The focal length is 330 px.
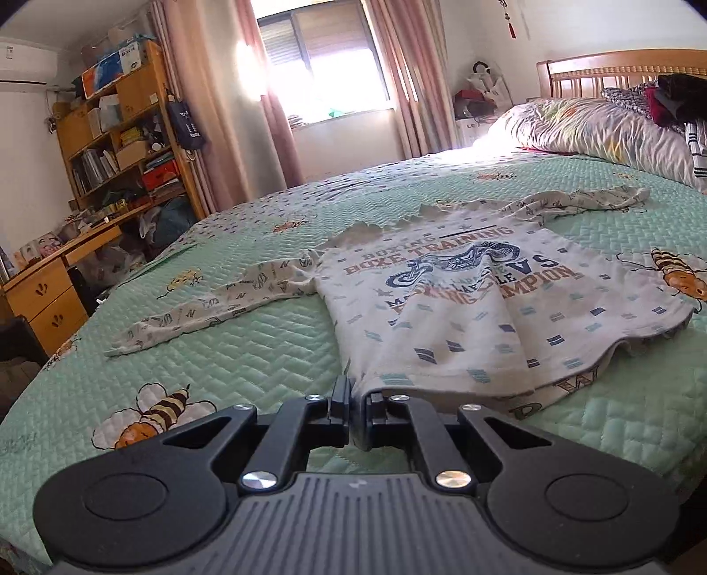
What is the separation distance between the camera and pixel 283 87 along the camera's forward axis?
7.358ft

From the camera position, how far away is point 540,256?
33.6 cm

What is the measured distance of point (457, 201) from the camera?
26.23 inches

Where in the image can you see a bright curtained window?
(323, 62)

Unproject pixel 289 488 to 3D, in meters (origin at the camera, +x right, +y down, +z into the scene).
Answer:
(-0.014, 0.038, 0.060)

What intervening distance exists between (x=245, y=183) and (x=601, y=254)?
2.298 meters

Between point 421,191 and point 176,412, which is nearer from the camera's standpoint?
point 176,412

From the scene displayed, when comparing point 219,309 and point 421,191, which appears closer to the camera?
point 219,309

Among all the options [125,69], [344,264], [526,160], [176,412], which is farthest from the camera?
[125,69]

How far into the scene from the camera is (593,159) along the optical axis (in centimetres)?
86.1

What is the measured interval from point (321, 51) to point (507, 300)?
314.0 cm

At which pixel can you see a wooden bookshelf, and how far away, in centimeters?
(124, 133), 172.4 centimeters

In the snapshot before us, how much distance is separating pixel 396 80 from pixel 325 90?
68.2 centimetres

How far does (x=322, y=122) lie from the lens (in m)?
2.274

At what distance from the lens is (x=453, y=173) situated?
1.016 meters

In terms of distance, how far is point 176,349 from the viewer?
1.244 ft

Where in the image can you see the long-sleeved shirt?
(464, 310)

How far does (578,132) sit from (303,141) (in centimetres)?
199.1

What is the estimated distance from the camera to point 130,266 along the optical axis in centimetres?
183.9

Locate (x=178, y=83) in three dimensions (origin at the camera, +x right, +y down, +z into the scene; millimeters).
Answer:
(-1330, -1657, 1770)
